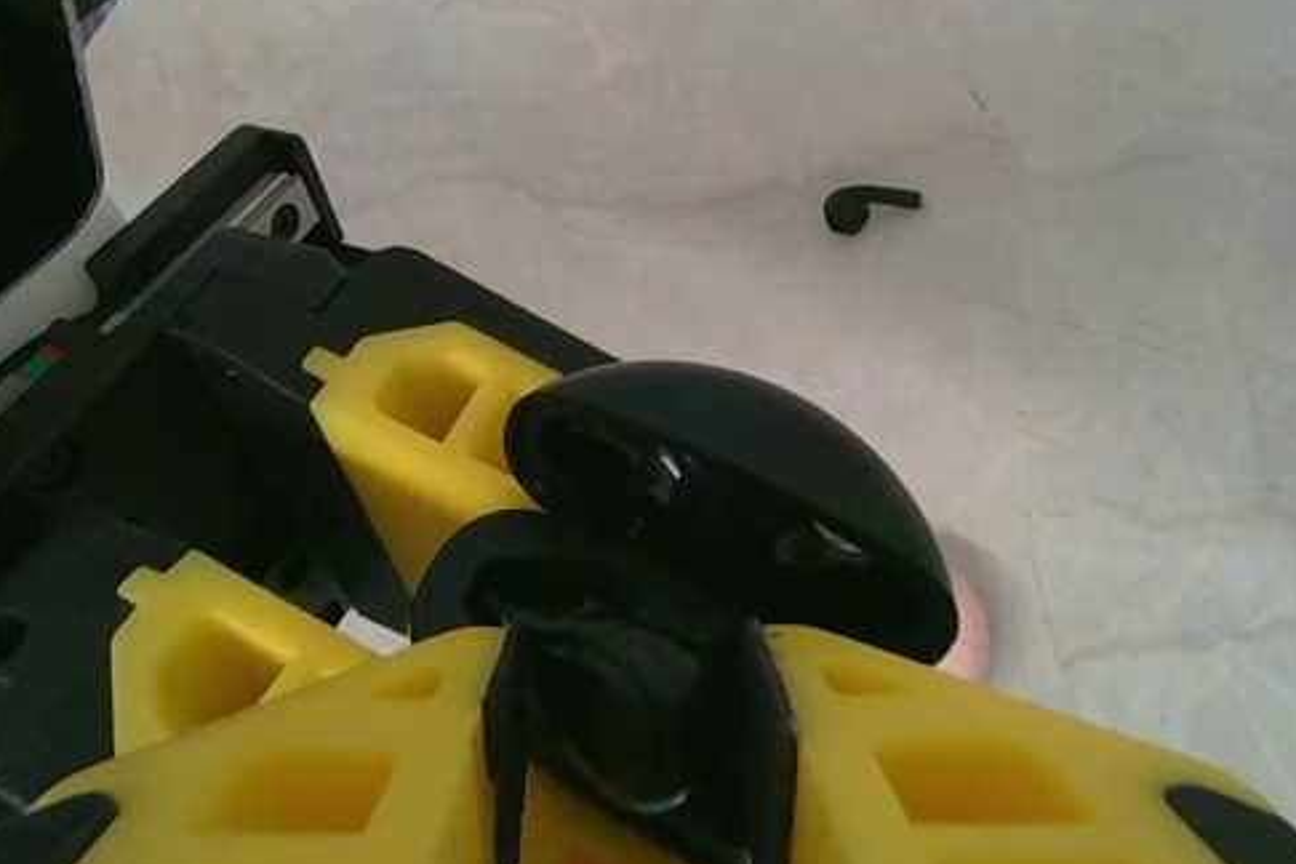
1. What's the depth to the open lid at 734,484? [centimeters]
10.1 centimeters from the camera.
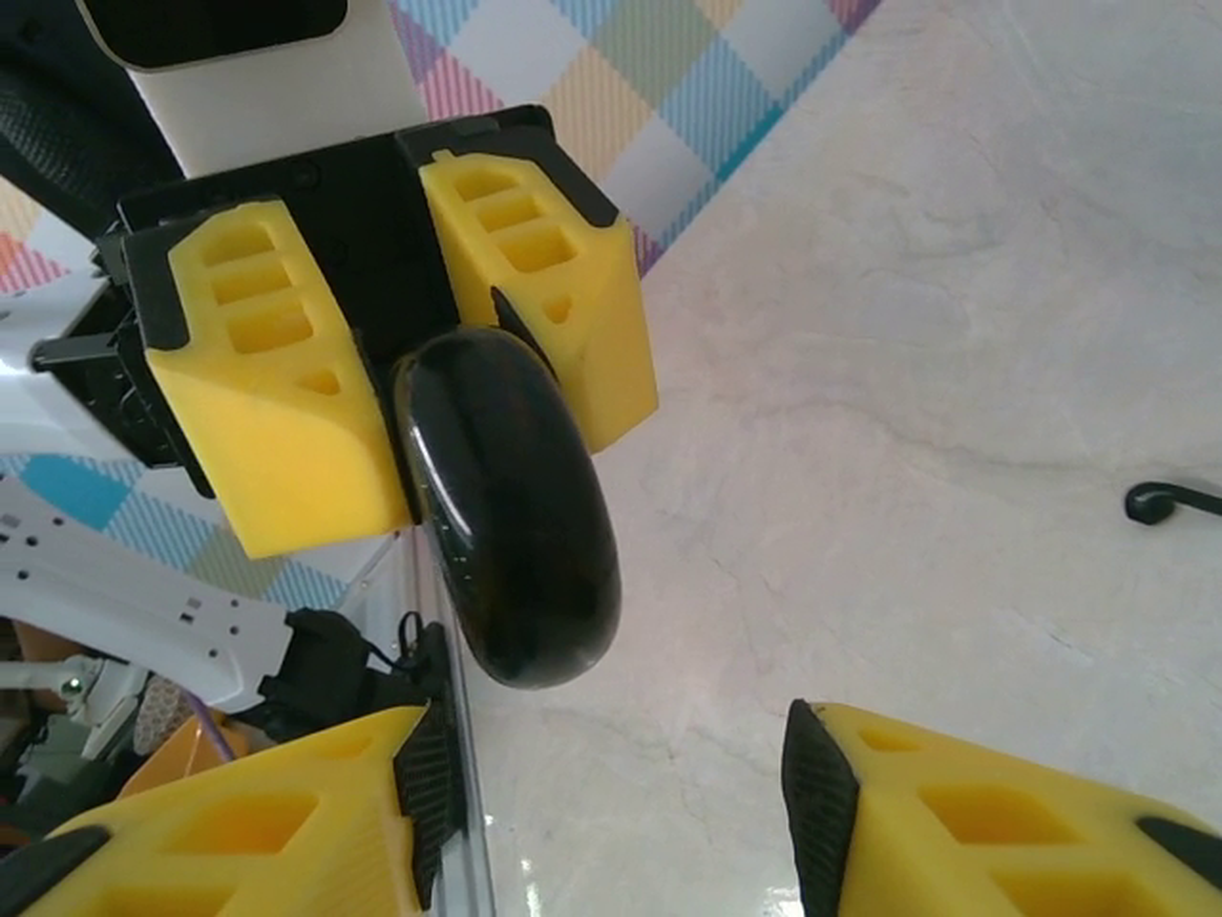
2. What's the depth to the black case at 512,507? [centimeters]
8.2 centimeters from the camera.
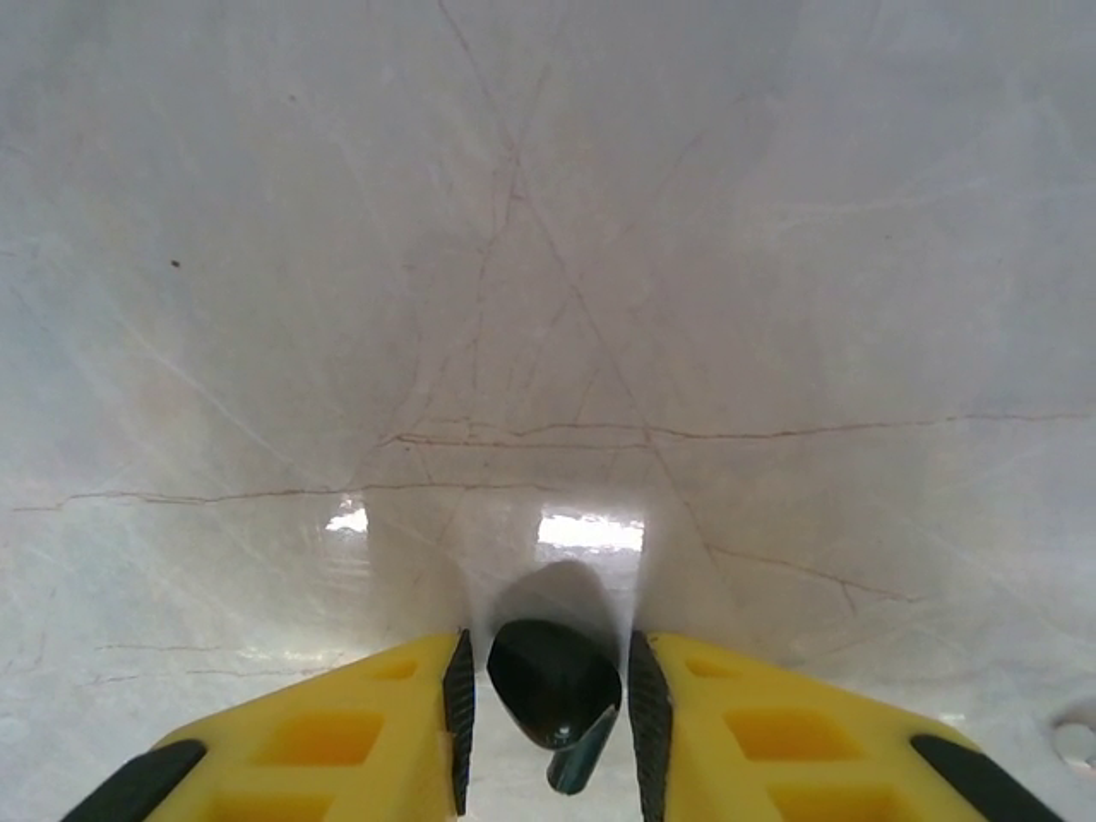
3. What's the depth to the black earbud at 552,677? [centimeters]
8.5 centimeters from the camera.
